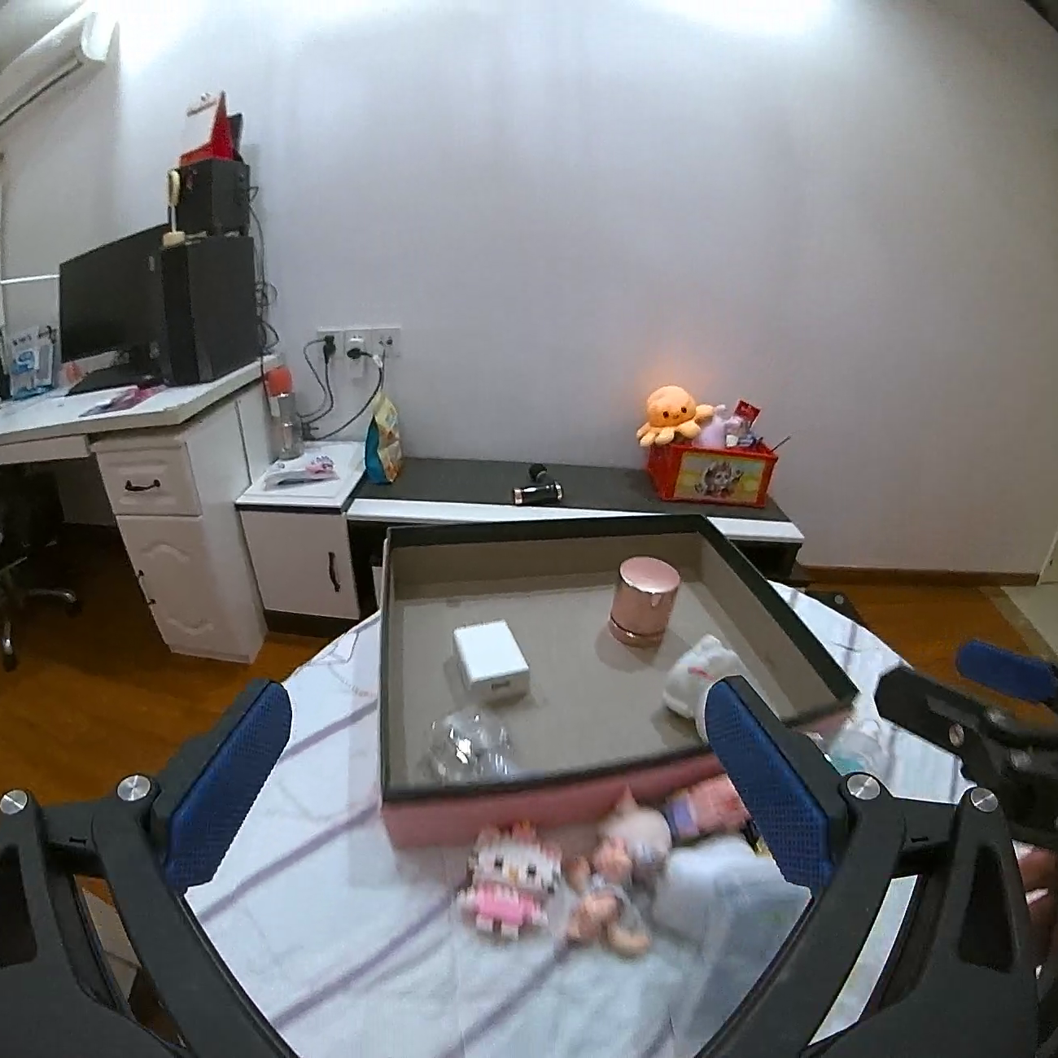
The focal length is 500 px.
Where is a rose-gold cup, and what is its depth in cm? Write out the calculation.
Location: (648, 582)
Edges: (635, 646), (653, 558)
Span in the image = sqrt((653 - 635)^2 + (646 - 558)^2) = 90 px
Actual span: about 6.7 cm
Distance from the camera = focal length * actual span / span in the image = 500 * 6.7 / 90 = 37.2 cm
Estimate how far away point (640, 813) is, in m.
0.21
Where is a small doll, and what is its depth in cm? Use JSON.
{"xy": [512, 868], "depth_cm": 19.4}
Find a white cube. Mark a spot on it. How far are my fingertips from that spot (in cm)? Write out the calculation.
Where the fingertips would meet: at (492, 667), depth: about 13.1 cm
White cube: at (494, 666), depth: about 30.8 cm
Ahead = object depth - fingertip depth = 30.8 - 13.1 = 17.7 cm
Right of the fingertips: about 0.1 cm
Down from the fingertips: about 4.7 cm
Distance = sqrt(ahead^2 + right^2 + down^2) = sqrt(17.7^2 + 0.1^2 + 4.7^2) = 18.3 cm
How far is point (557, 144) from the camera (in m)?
1.01
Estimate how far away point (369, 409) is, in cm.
139.3
